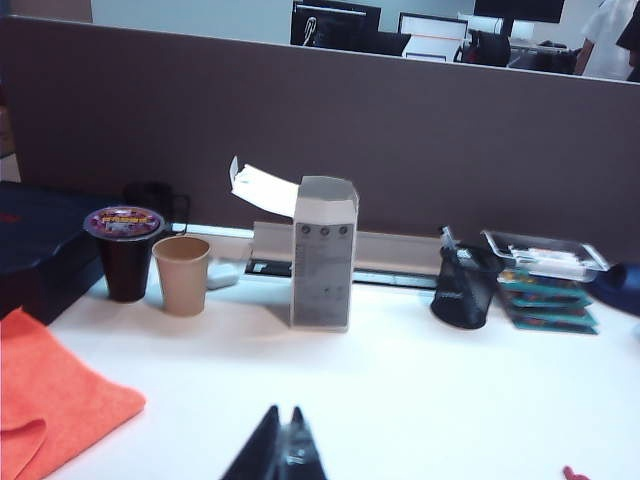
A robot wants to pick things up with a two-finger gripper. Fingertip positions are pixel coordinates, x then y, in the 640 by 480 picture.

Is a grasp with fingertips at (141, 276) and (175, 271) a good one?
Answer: No

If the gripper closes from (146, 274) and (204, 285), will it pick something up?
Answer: No

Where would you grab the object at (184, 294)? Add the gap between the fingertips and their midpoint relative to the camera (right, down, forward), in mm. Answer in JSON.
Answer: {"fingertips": [[156, 285], [216, 266]], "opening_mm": 86, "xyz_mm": [-184, 45, 595]}

